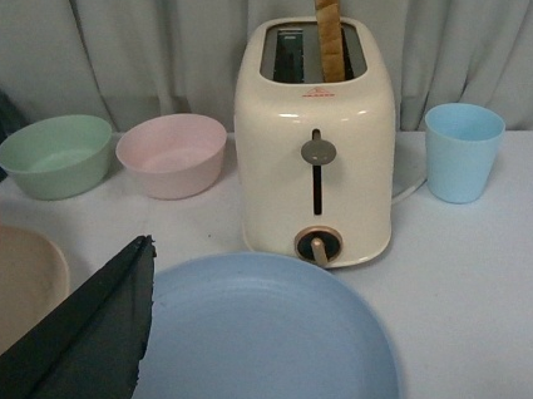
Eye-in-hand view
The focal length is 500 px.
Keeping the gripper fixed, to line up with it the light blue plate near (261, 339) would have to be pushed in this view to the right.
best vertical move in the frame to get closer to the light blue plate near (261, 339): down
